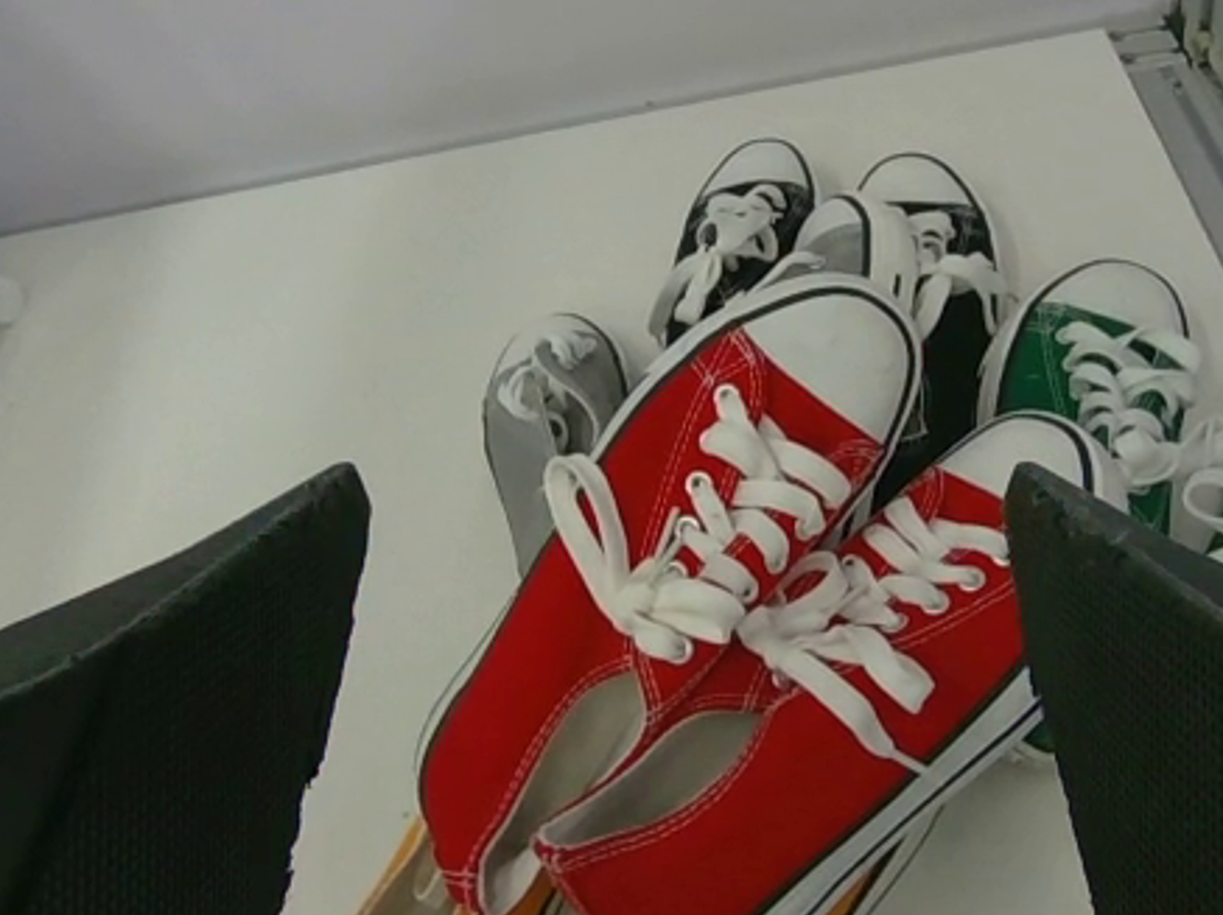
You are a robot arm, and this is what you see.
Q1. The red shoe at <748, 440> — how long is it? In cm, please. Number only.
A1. 23.6

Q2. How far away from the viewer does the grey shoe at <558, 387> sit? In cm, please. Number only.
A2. 50.7

